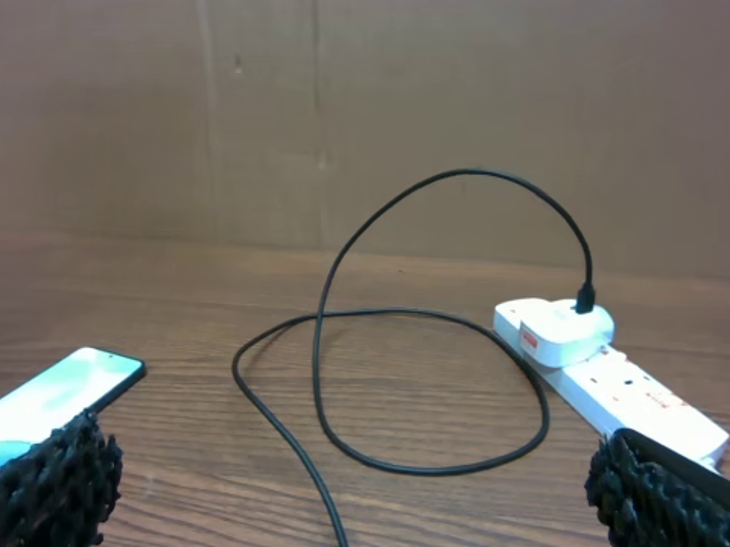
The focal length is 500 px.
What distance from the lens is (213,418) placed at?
36.8 cm

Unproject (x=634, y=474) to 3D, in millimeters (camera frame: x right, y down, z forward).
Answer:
(47, 35, 86)

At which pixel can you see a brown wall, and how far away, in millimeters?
[371,105], 576 millimeters

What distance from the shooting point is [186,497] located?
0.305 meters

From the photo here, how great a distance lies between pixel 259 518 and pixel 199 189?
47.5 centimetres

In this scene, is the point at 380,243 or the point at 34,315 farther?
the point at 380,243

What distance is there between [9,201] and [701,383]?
34.74 inches

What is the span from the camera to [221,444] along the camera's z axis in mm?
344

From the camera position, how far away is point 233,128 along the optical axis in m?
0.616

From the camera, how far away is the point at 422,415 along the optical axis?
0.371 metres

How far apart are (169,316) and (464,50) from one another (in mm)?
422

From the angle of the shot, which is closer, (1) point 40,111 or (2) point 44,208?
(1) point 40,111

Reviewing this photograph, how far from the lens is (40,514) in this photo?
0.072m

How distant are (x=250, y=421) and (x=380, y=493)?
11.5cm

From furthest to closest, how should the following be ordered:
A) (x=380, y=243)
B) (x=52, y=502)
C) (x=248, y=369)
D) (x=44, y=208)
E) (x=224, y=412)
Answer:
(x=44, y=208) → (x=380, y=243) → (x=248, y=369) → (x=224, y=412) → (x=52, y=502)

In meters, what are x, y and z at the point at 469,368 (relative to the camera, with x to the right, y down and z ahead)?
(0.089, 0.082, 0.423)

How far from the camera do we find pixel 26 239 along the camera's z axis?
0.693m

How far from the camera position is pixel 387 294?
0.545 m
